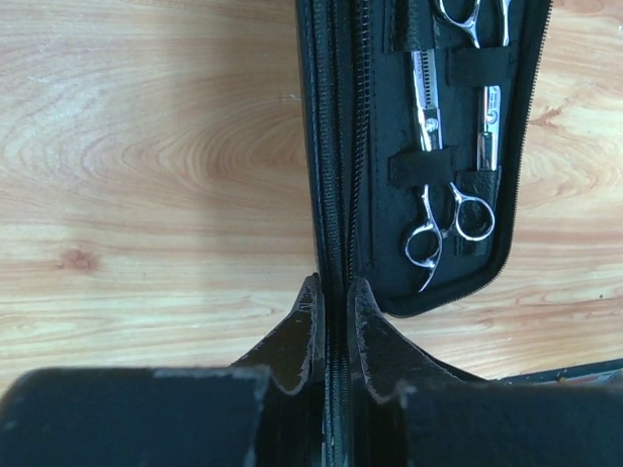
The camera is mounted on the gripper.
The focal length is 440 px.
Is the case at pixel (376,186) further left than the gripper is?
No
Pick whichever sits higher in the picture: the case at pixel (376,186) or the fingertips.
In the picture, the case at pixel (376,186) appears higher than the fingertips.
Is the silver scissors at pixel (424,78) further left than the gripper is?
No
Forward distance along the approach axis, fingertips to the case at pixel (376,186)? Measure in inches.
3.3 inches from the fingertips.
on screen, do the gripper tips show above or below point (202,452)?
The gripper tips appear above point (202,452) in the picture.
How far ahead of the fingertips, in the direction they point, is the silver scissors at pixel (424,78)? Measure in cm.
Something like 11.5 centimetres.
